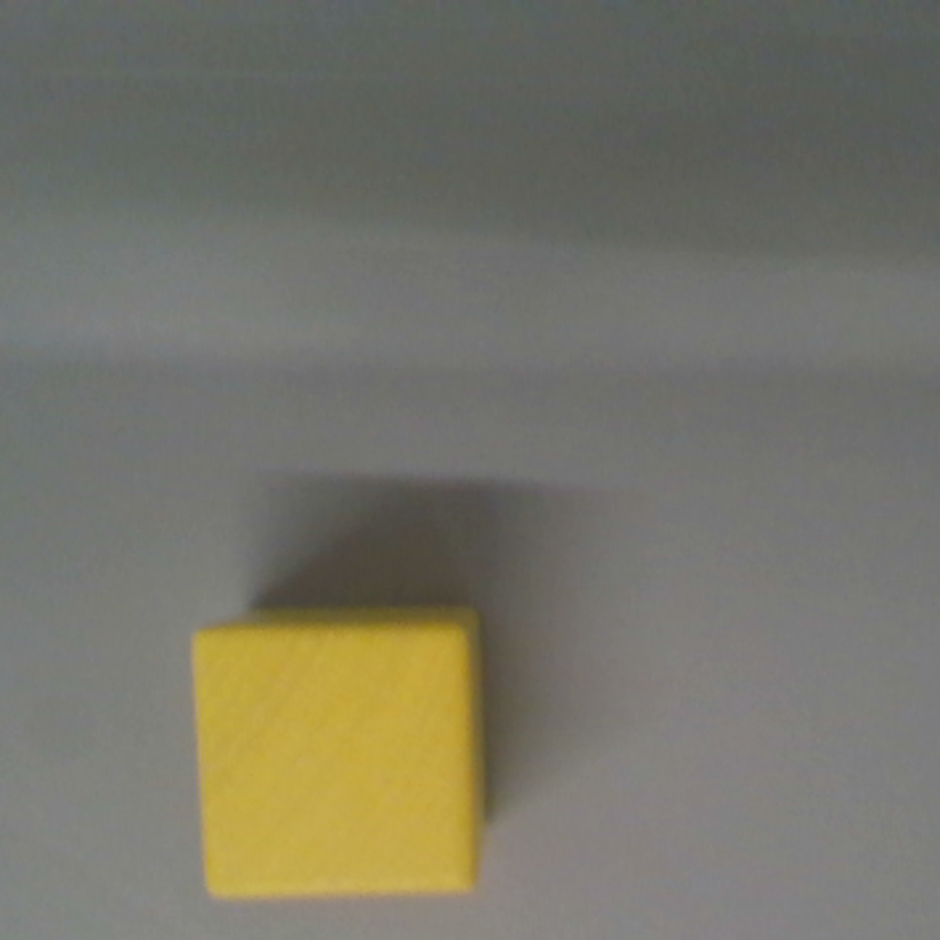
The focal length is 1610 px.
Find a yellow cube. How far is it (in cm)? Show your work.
Location: (340, 761)
Endpoints: (334, 609), (342, 892)
Size in pixels = √((342 − 334)² + (892 − 609)²) = 283 px
True size ≈ 4.7 cm
Depth = focal length × true size / size in pixels = 1610 × 4.7 / 283 = 26.7 cm
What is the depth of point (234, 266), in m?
0.295
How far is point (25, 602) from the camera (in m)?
0.302
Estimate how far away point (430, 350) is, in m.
0.298
